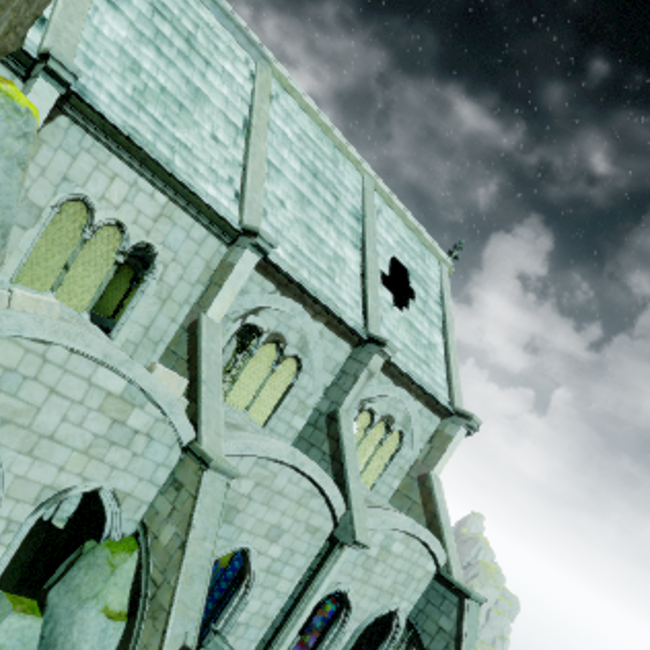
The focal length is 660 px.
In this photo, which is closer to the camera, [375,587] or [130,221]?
[130,221]

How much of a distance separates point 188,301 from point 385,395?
28.2 ft

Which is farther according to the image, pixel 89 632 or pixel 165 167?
pixel 165 167

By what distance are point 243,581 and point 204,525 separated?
14.7ft

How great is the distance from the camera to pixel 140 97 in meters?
16.4

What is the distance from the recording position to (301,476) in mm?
16915

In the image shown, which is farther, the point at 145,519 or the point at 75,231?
the point at 75,231

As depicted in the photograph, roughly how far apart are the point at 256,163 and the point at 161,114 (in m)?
3.26

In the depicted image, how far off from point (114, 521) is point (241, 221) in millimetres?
8365

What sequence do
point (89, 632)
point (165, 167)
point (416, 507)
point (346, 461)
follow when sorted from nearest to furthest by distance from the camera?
point (89, 632) → point (165, 167) → point (346, 461) → point (416, 507)

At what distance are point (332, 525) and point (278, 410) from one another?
13.3ft

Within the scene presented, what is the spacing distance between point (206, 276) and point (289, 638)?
10.2 metres

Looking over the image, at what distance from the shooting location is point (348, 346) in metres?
21.3

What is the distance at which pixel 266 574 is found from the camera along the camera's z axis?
17127 mm

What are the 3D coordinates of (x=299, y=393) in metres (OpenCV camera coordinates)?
(-0.88, 2.25, 20.63)

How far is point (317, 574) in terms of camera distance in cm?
1766

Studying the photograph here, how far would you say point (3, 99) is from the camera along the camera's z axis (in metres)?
7.26

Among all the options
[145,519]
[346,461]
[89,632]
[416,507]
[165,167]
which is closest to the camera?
[89,632]

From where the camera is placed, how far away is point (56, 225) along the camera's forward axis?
2404 cm

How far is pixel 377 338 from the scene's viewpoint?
2089 centimetres

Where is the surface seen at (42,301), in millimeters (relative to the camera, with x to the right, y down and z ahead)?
(-5558, -431, 12577)

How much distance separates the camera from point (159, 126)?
16.6 m

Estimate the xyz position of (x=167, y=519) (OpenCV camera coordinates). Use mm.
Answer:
(-3437, 4230, 13554)
